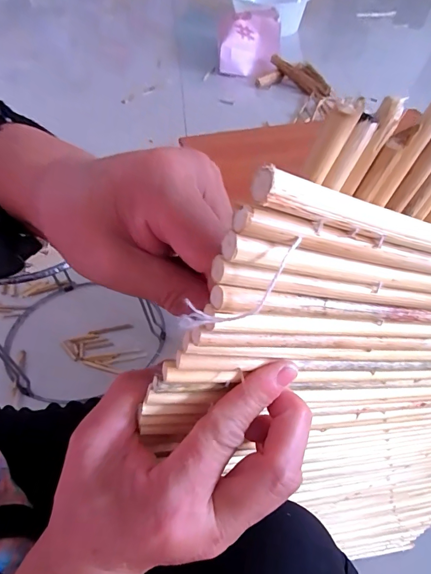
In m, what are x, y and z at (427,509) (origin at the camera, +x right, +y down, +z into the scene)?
(0.294, 0.307, 0.429)

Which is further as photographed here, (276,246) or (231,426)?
(231,426)

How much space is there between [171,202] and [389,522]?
1.612 feet

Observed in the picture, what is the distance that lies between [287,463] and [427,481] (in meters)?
0.348

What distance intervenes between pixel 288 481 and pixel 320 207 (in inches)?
4.00

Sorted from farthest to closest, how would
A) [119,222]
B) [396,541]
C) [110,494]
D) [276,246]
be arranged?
[396,541], [119,222], [110,494], [276,246]

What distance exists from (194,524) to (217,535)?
13 mm

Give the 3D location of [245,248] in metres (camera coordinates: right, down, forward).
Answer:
(0.010, -0.010, 0.115)

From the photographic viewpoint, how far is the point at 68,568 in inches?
6.20

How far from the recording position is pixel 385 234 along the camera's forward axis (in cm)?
12.5

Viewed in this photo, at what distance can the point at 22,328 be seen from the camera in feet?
3.137

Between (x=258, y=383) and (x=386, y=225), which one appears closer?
(x=386, y=225)

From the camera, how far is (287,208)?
0.360ft

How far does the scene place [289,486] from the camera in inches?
5.28

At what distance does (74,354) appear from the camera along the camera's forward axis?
87.8 centimetres

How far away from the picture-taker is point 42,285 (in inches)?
41.80

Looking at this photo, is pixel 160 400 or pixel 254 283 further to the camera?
pixel 160 400

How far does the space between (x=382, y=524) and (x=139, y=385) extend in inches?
17.27

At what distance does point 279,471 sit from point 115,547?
0.073m

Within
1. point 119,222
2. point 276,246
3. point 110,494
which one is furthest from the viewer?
point 119,222

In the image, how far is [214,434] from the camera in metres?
0.144

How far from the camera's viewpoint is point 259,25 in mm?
2019

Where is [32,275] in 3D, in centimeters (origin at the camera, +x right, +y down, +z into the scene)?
(-26.4, -0.4, 62.2)
